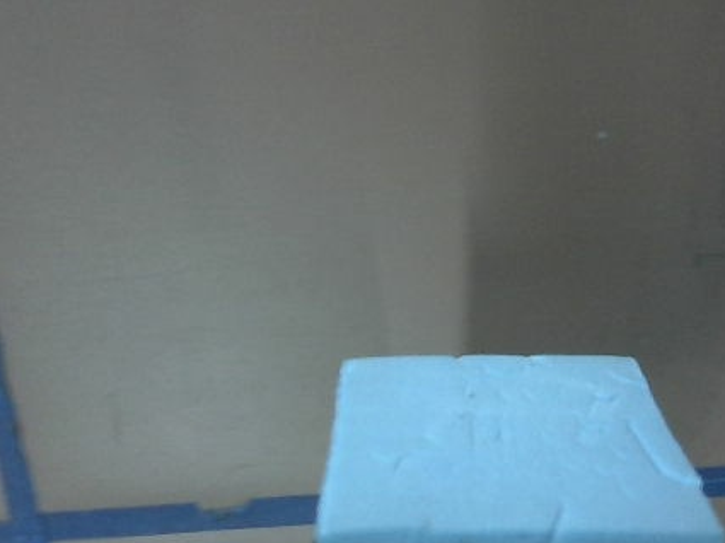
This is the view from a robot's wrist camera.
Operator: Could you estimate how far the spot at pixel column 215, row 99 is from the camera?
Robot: 0.220 metres
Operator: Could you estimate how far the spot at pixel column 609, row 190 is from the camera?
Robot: 0.212 metres
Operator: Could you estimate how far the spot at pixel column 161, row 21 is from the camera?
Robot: 0.217 metres
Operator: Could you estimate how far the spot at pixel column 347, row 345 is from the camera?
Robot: 0.231 metres
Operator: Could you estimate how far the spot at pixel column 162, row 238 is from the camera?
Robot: 0.230 metres
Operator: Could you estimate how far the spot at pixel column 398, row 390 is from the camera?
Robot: 0.153 metres
